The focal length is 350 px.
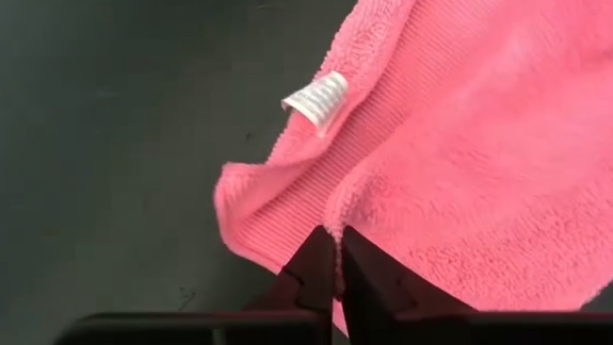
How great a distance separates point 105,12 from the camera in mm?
157

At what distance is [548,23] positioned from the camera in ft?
0.465

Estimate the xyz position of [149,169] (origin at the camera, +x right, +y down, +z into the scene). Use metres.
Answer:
(-0.071, -0.001, 0.155)

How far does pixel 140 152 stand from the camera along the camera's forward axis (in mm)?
156

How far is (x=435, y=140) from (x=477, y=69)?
0.111 ft

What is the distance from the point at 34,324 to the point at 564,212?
0.788 feet

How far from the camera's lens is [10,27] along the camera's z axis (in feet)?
0.526

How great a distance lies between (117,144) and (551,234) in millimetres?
191

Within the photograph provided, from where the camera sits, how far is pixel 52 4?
159 millimetres

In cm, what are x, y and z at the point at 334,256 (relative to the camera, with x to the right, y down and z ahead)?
(0.7, 2.1, 8.4)

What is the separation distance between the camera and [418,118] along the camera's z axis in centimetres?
14.1

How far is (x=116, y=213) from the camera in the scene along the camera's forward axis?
15.6cm

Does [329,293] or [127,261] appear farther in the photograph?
[127,261]

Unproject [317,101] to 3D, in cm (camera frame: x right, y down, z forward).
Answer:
(0.4, -2.6, 13.0)

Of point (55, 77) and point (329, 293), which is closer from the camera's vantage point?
point (329, 293)

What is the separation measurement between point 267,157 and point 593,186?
0.444 ft

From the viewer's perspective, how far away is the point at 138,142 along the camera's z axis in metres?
0.156

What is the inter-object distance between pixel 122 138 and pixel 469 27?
157 mm

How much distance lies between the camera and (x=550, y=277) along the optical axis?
0.454ft

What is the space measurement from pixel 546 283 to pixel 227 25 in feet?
0.568
